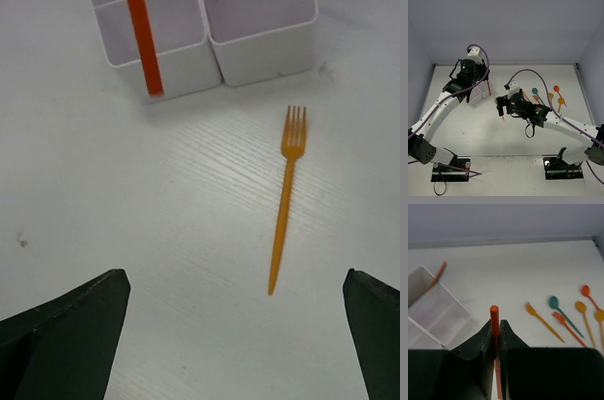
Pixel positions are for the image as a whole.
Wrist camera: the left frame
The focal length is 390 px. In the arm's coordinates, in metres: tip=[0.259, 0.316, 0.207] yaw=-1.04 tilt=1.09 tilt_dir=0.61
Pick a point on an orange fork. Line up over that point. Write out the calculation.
Orange fork: pixel (283, 212)
Going straight down, the gripper lands at: (272, 300)
Gap right in the picture ≈ 0.012 m
Gap up in the picture ≈ 0.078 m
Picture right, in the arm's axes = (cos(yaw), sin(yaw)) = (cos(-1.04), sin(-1.04)) = (0.506, -0.862)
Picture up, in the arm's axes = (-sin(yaw), cos(yaw)) = (0.862, 0.506)
Move = gap right × picture right + gap up × picture up = 0.012 × (0.506, -0.862) + 0.078 × (0.862, 0.506) = (0.073, 0.029) m
Target = tip + move = (0.259, 0.316) + (0.073, 0.029) = (0.332, 0.345) m
Length of the move = √(0.073² + 0.029²) = 0.079 m
Lined up already (within 0.02 m)? 0.079 ≥ 0.02, so no
